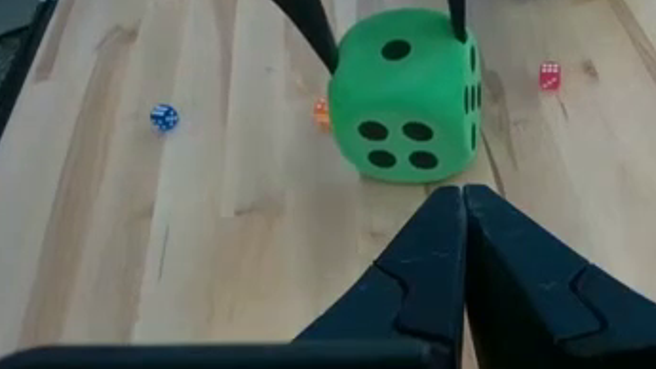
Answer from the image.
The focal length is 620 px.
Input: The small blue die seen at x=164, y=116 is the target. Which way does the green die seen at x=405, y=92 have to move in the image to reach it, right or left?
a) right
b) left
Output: b
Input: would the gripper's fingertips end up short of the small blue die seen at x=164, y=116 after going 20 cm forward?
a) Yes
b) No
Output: a
